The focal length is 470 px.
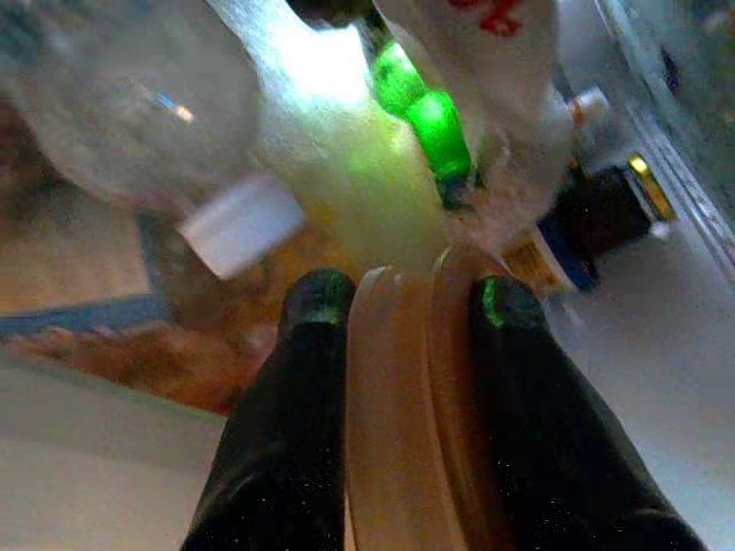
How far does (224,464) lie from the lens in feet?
0.198

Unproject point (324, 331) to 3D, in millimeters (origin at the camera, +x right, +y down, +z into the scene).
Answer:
(-8, 10, 77)

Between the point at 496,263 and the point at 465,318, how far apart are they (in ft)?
0.096

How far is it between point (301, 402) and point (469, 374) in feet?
0.097

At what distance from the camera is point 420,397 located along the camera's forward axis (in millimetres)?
73

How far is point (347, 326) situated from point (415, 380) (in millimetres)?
17

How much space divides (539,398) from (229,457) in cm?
4.3

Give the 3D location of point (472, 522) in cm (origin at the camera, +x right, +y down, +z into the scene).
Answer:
(1.4, 3.4, 6.3)

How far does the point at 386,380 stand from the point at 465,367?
1.3cm

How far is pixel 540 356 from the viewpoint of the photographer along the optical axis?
0.072 meters

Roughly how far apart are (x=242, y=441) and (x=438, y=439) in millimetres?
28

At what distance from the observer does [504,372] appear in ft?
0.231

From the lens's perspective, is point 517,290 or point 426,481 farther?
point 517,290

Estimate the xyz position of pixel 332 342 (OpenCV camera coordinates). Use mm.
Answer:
(-7, 11, 76)

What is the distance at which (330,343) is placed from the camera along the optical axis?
7.6 centimetres

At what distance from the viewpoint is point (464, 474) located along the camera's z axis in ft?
0.218

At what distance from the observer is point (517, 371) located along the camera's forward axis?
69 mm

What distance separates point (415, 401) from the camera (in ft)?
0.241

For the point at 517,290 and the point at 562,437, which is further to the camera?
the point at 517,290

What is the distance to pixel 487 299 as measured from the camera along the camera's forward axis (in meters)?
0.086
